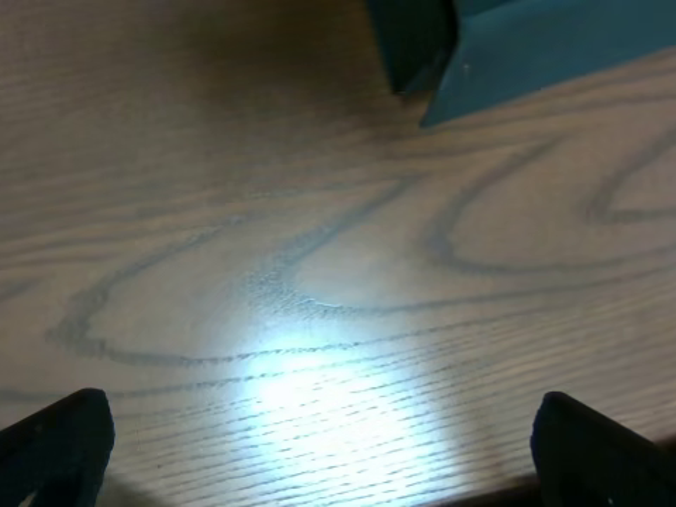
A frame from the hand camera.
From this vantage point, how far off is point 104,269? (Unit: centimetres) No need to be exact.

24 cm

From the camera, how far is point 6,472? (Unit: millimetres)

66 mm

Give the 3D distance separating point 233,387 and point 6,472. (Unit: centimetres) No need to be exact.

20 cm

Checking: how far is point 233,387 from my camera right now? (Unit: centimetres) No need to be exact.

26 cm

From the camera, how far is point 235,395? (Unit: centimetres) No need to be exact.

26 cm

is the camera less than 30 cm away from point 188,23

yes

